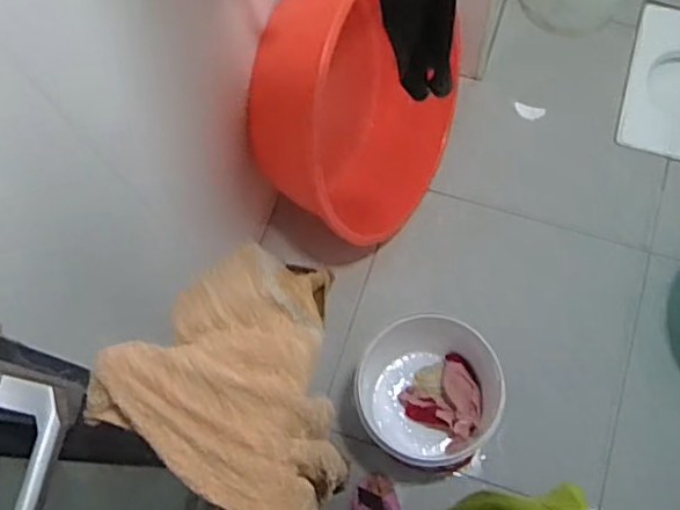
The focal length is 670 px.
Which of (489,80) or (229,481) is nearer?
(229,481)

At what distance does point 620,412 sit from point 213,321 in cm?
108.3

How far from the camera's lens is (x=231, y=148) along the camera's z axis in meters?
1.22

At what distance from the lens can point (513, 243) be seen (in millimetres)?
1485

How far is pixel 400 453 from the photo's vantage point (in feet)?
4.73

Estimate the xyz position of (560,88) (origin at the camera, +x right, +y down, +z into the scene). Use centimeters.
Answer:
(59.2, -44.7, 178.5)

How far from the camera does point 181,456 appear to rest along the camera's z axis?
1.549 ft

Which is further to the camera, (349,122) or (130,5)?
(349,122)

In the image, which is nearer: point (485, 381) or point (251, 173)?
point (251, 173)

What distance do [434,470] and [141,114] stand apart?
94.6cm

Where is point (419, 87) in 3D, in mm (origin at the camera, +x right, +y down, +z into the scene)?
(103, -216, 864)

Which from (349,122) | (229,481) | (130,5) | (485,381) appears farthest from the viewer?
(349,122)

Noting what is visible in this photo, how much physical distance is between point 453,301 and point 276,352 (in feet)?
3.73

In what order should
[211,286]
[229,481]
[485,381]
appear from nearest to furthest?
[229,481], [211,286], [485,381]

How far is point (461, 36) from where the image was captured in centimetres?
154.5

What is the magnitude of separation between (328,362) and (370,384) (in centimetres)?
11.0

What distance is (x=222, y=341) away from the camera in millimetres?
524

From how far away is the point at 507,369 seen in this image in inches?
61.10

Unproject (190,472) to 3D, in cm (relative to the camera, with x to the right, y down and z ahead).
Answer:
(-10.4, 15.1, 47.2)

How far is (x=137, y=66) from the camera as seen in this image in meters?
0.91

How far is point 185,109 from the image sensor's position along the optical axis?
1.04 meters

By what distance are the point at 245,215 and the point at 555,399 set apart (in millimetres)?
790

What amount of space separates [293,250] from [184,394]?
100.7 centimetres
